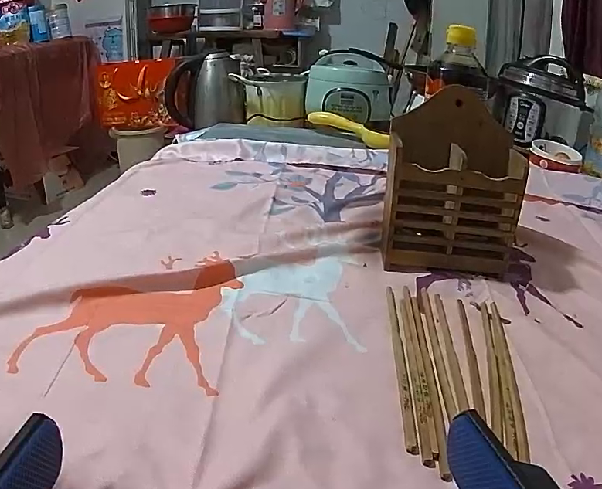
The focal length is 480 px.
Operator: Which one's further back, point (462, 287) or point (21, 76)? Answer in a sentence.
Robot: Of point (462, 287) and point (21, 76), the camera is farther from point (21, 76).
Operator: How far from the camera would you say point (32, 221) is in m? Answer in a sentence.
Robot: Along the camera's viewing axis, point (32, 221) is 1.84 m out.
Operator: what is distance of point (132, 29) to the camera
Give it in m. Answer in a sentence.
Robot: Point (132, 29) is at a depth of 2.32 m.
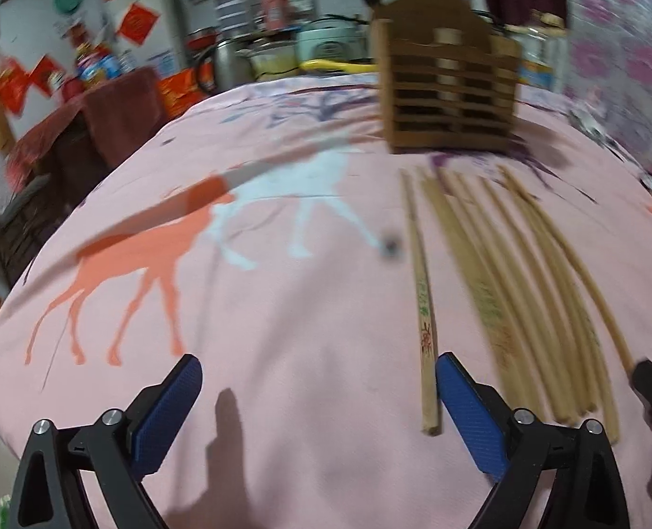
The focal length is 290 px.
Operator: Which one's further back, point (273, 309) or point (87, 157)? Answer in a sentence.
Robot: Of point (273, 309) and point (87, 157), the camera is farther from point (87, 157).
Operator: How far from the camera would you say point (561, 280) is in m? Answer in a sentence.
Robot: Along the camera's viewing axis, point (561, 280) is 0.14 m out.
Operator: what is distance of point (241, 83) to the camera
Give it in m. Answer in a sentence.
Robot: Point (241, 83) is at a depth of 0.82 m.
